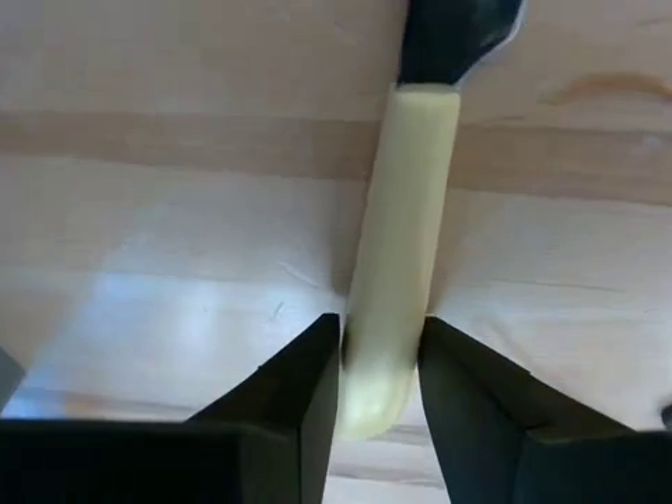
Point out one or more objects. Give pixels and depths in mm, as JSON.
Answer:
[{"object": "cream-handled dark-bladed knife", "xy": [398, 252], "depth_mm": 87}, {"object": "wooden table", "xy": [97, 210], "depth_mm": 103}]

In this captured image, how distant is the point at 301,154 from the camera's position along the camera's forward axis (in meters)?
0.085

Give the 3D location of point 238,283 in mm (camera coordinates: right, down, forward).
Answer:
(-25, 8, 115)

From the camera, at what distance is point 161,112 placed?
0.272ft

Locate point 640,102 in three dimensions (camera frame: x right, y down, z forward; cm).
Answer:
(4.8, -2.3, 7.0)

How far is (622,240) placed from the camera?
89 millimetres

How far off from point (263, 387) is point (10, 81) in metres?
0.072

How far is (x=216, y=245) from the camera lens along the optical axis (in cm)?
10.6

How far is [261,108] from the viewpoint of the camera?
8.0 centimetres

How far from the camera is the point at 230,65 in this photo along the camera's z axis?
75 millimetres

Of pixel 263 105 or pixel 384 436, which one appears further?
pixel 384 436

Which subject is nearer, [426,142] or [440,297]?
[426,142]

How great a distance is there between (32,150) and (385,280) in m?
0.077

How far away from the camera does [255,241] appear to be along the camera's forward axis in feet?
0.340

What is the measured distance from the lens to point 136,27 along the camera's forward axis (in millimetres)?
72

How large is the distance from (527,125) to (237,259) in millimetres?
69

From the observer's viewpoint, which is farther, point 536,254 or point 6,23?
point 536,254

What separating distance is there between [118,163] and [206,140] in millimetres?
21
